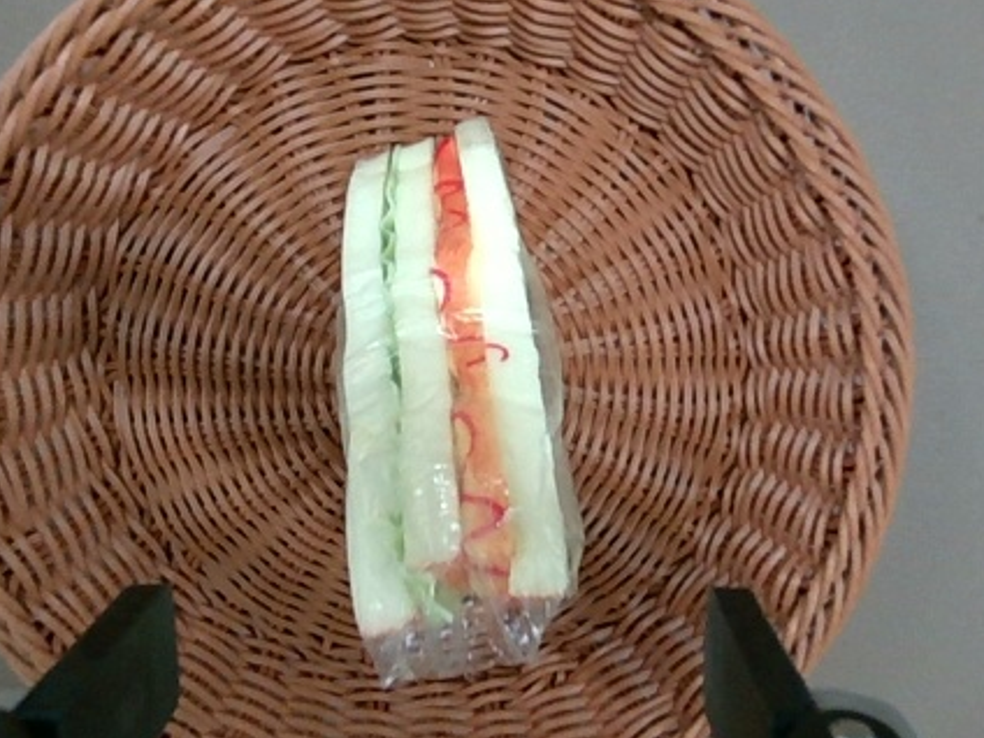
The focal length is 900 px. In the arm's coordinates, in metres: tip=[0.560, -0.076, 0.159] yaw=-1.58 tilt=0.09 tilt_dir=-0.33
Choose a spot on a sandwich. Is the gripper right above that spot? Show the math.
Sandwich: pixel (453, 404)
Where the gripper would land: (452, 550)
Gap right in the image ≈ 0.000 m
Gap up in the image ≈ 0.027 m
Image right, in the arm's axes = (cos(yaw), sin(yaw)) = (cos(-1.58), sin(-1.58)) = (-0.009, -1.000)
Image up, in the arm's axes = (-sin(yaw), cos(yaw)) = (1.000, -0.009)
Move = gap right · image right + gap up · image up = 0.000 · (-0.009, -1.000) + 0.027 · (1.000, -0.009) = (0.027, 0.000) m
New position = tip + move = (0.560, -0.076) + (0.027, 0.000) = (0.587, -0.076) m
Length of the move = √(0.027² + 0.000²) = 0.027 m
Lined up (within 0.02 m)? 0.027 ≥ 0.02, so no
